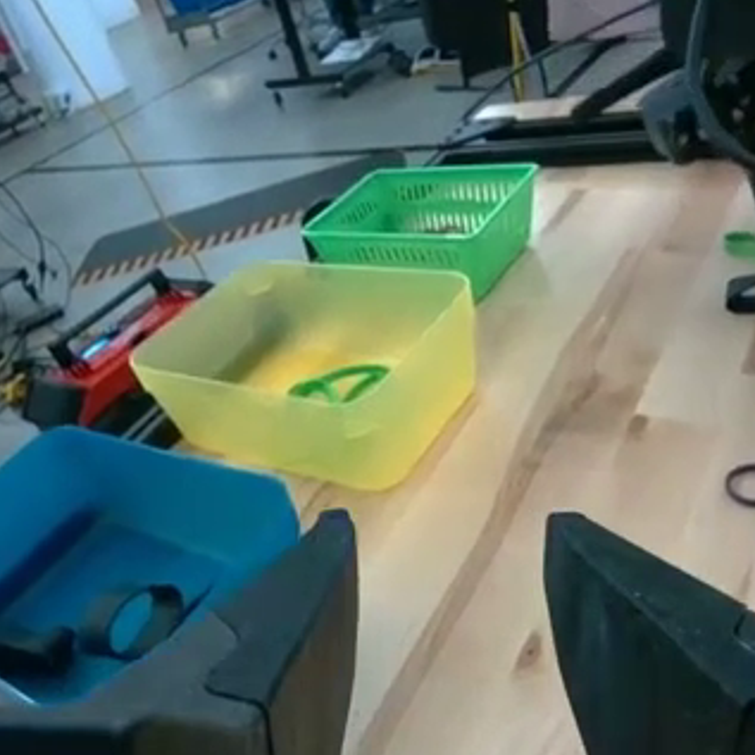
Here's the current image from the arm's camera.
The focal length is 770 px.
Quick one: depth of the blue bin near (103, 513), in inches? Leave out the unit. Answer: 17.6
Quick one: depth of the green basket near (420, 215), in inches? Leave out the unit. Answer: 25.1
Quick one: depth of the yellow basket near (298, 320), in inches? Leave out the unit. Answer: 21.3
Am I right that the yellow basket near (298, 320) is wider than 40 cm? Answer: No
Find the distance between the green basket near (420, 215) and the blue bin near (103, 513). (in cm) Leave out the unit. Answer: 34.9
